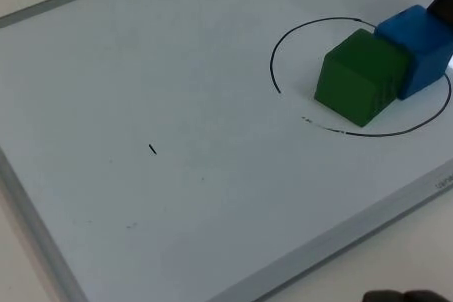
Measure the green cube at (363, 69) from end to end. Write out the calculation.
True size ≈ 6.7 cm
Edges: (341, 115), (379, 39)
Size in pixels = √((379 − 341)² + (115 − 39)²) = 85 px
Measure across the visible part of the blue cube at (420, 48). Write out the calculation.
True size ≈ 6.7 cm
Edges: (401, 13), (437, 80)
Size in pixels = √((437 − 401)² + (80 − 13)²) = 76 px
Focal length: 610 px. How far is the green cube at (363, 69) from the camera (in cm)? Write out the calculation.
Depth = focal length × true size / size in pixels = 610 × 6.7 / 85 = 48.1 cm
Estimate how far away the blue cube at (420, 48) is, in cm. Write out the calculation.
Depth = focal length × true size / size in pixels = 610 × 6.7 / 76 = 53.8 cm
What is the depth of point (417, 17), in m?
0.517
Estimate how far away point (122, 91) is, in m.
0.552
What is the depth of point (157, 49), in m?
0.587
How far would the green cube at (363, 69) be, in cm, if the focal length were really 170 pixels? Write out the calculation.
Depth = focal length × true size / size in pixels = 170 × 6.7 / 85 = 13.4 cm
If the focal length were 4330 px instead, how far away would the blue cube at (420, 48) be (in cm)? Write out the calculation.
Depth = focal length × true size / size in pixels = 4330 × 6.7 / 76 = 381.7 cm
